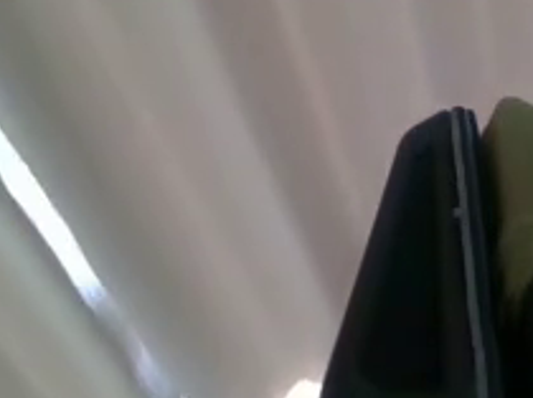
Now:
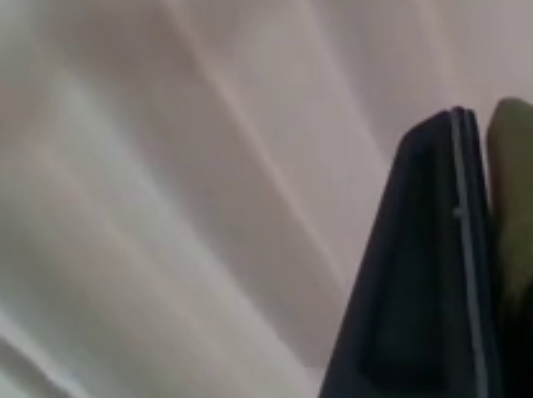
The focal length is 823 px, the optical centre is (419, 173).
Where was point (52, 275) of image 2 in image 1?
[34, 60]
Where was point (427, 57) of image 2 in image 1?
out of view
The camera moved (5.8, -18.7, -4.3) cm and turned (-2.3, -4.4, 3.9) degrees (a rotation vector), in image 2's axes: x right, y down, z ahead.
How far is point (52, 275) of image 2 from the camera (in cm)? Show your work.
Same point in image 1: (34, 60)
Lens distortion: small
With the camera's turn undone = (34, 60) rotated by (2.3, 4.4, -3.9) degrees = (99, 54)
Disparity in y = 54 - 275 = -221 px
Pixels from centre = 54 - 173 = -119 px
Depth = (focal length * move down - pixels from centre * move ahead) / disparity = (823 * (-18.7) - (-119) * (-4.3)) / (-221) = (-15390.1 - 511.7) / (-221) = -15901.8 / (-221) = 72.0 cm
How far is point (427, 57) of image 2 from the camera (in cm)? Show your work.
Same point in image 1: out of view, so can't triangulate
Depth ≈ 73.6 cm
